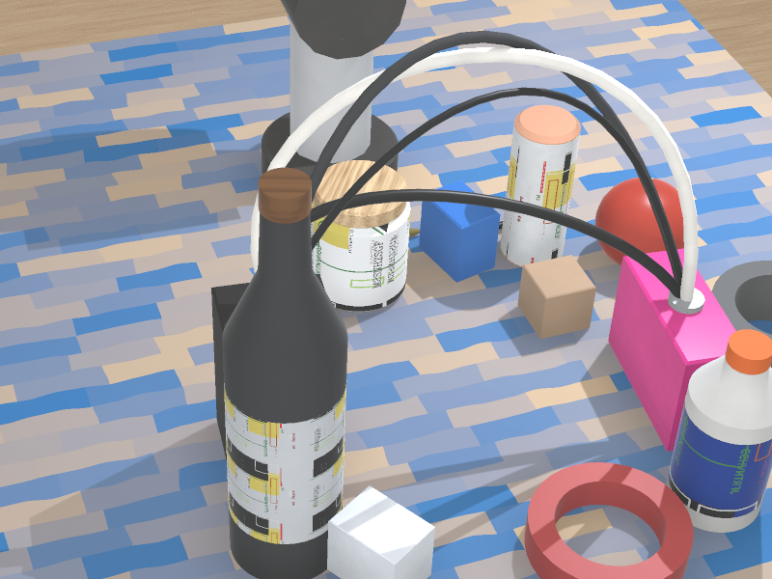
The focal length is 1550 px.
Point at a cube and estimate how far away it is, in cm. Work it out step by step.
Location: (556, 296)
Endpoints: (549, 259), (564, 333)
Span in the image = sqrt((564 - 549)^2 + (333 - 259)^2) = 76 px
True span ≈ 6.0 cm
Distance from the camera = focal length * true span / span in the image = 1550 * 6.0 / 76 = 122.4 cm
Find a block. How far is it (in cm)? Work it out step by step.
Location: (459, 235)
Endpoints: (419, 239), (496, 246)
Span in the image = sqrt((496 - 419)^2 + (246 - 239)^2) = 77 px
True span ≈ 6.7 cm
Distance from the camera = focal length * true span / span in the image = 1550 * 6.7 / 77 = 134.9 cm
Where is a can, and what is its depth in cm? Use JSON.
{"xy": [539, 181], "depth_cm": 123.0}
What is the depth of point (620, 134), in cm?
105.6
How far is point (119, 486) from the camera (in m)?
1.09
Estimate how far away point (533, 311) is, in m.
1.23
